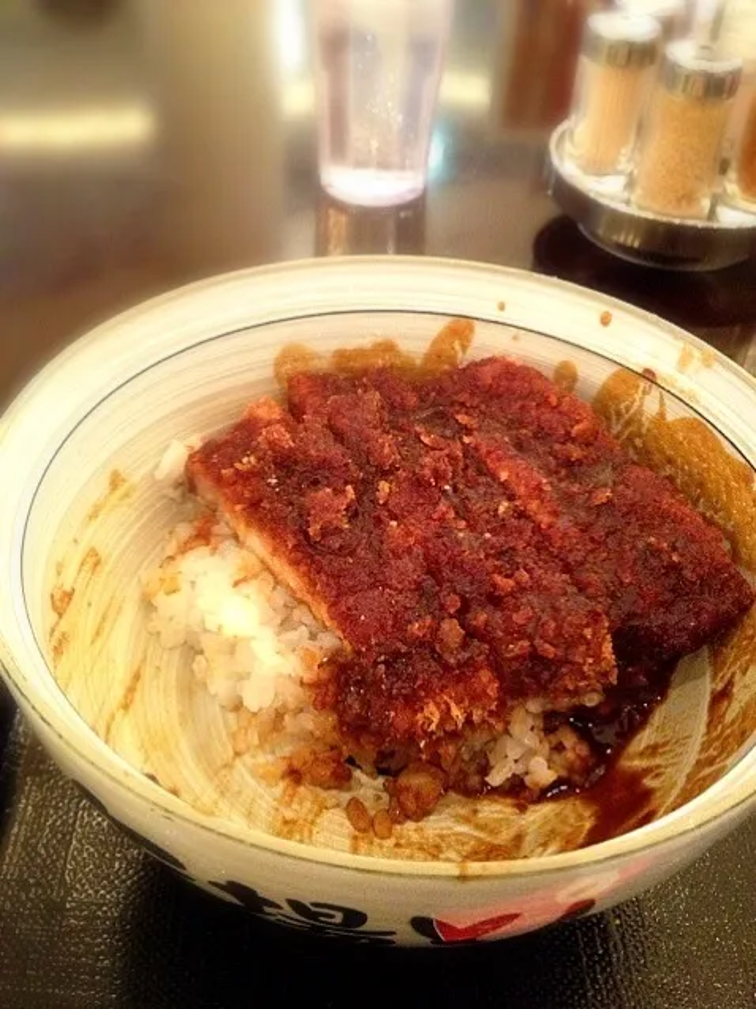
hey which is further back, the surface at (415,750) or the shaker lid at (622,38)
The shaker lid at (622,38) lies farther out.
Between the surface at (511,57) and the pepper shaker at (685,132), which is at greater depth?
The more distant is the surface at (511,57).
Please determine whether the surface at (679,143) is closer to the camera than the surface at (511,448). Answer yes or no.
no
